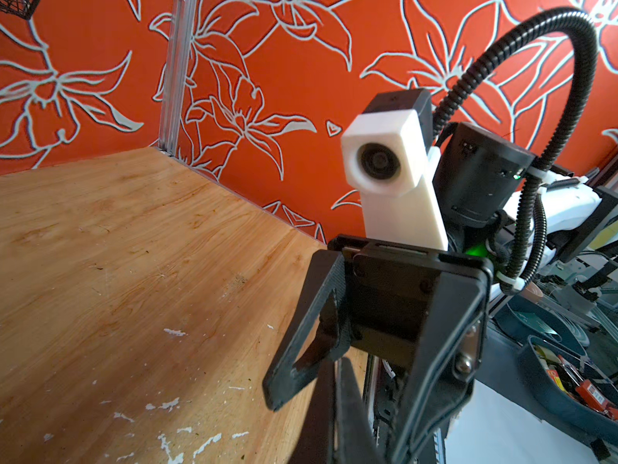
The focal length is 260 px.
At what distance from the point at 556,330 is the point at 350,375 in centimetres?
101.6

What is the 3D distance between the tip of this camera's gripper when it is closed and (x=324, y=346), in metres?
0.068

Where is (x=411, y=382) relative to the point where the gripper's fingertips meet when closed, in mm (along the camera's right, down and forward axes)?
(30, 5, 0)

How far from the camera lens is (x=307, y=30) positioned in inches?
22.90

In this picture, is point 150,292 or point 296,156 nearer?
point 150,292

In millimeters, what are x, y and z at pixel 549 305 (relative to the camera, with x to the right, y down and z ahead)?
(933, 266, 925)

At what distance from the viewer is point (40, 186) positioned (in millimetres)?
511

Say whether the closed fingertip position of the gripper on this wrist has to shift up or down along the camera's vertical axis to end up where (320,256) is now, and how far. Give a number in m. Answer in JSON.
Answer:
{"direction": "up", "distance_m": 0.034}

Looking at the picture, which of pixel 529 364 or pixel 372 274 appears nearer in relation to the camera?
pixel 372 274

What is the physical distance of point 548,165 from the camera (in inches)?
5.31

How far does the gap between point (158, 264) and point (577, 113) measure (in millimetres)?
537

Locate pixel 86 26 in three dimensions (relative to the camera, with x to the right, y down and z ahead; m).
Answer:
(-0.413, -0.360, 0.519)

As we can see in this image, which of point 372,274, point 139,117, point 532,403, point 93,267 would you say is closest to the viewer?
point 372,274

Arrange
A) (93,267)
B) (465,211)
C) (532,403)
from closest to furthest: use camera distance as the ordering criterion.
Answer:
(465,211) → (93,267) → (532,403)

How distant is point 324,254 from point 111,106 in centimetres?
71.2

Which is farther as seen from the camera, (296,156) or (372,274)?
(296,156)

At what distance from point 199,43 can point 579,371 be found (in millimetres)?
1217

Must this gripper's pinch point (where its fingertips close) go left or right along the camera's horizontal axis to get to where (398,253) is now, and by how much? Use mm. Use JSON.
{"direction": "right", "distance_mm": 45}

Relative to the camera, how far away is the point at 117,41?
0.577m

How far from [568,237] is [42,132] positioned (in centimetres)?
90.2

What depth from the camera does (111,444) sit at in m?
0.292

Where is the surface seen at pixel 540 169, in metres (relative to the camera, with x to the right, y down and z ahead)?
(0.135, -0.034, 0.137)

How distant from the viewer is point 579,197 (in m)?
0.306

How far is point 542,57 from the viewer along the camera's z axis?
1.493ft

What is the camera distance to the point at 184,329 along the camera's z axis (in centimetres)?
40.3

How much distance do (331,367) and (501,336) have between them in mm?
825

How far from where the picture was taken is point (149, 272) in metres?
0.457
